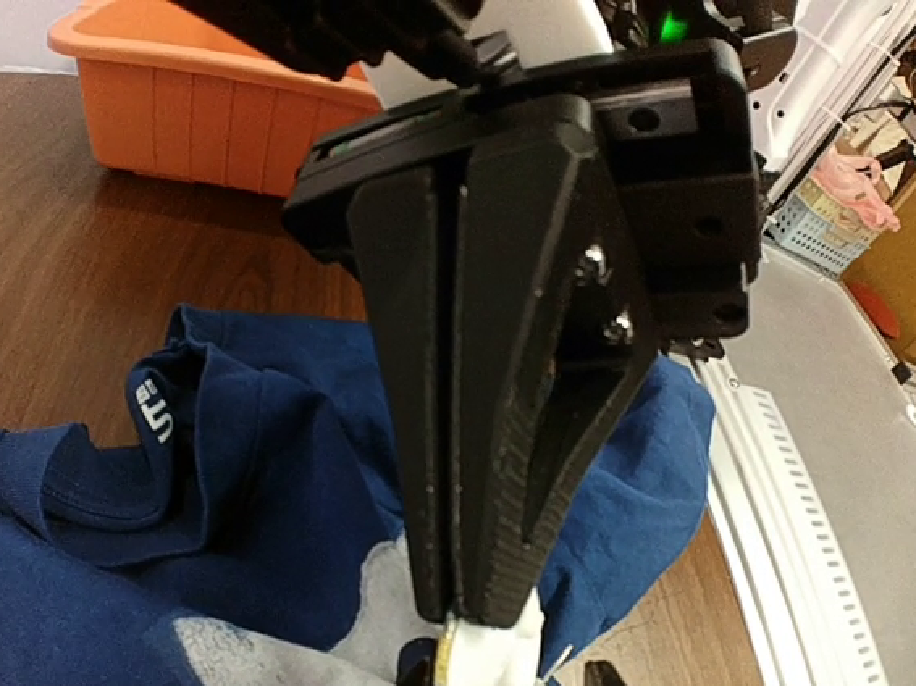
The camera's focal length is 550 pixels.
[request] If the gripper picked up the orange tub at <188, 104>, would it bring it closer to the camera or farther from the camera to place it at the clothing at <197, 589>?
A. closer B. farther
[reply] A
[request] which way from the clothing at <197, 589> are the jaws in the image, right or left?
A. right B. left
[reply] A
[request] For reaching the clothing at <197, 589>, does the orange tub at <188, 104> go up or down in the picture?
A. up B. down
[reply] B
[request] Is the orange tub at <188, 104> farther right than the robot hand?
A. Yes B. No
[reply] B
